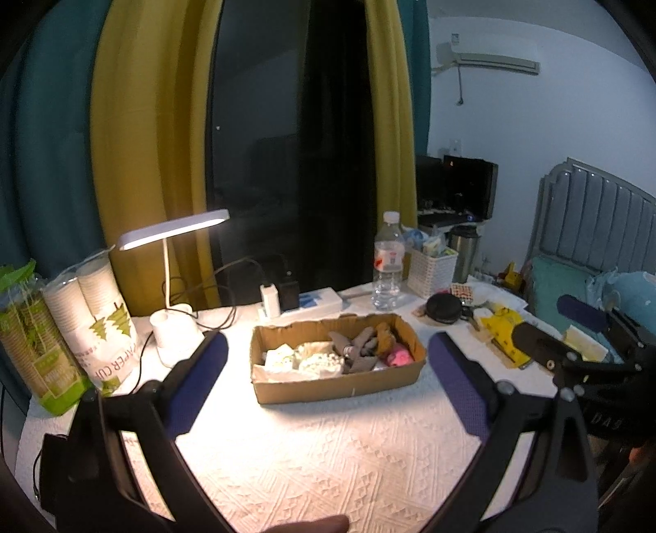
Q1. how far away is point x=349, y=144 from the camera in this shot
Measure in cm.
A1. 105.0 centimeters

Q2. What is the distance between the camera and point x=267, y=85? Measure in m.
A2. 0.736 meters

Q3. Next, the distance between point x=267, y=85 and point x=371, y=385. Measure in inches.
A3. 38.1 inches

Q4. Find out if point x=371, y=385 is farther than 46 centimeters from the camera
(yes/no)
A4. no

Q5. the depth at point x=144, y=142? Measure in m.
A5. 0.377 meters

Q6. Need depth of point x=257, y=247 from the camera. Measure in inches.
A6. 36.7 inches

